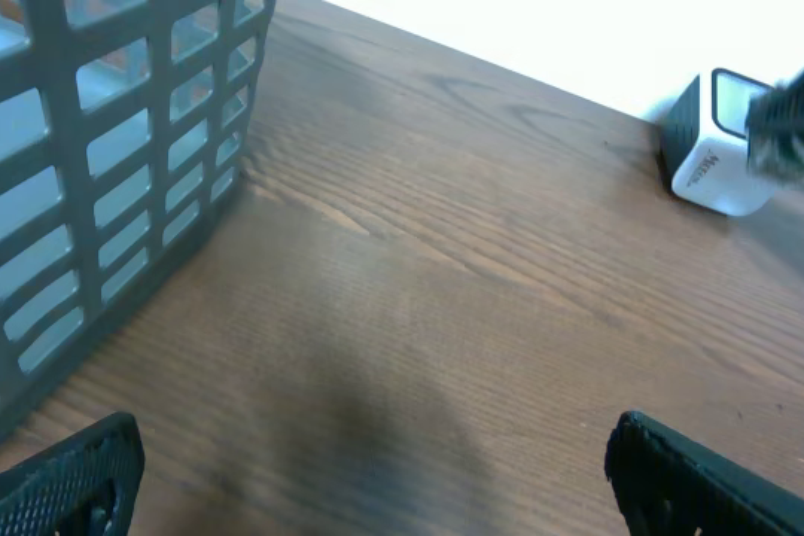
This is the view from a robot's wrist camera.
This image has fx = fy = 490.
What left-right and up-down translation of the end effector aligns it with the basket at (x=73, y=101), leaving depth alone? Use a full sentence.

In the wrist camera view, aligning the jaws with the basket at (x=73, y=101) takes a move of 7 cm to the left and 6 cm up.

Give the along-axis distance from the fingertip plane to the basket at (x=73, y=101). Use a full sentence.

The approach depth from the fingertips to the basket at (x=73, y=101) is about 5 cm.

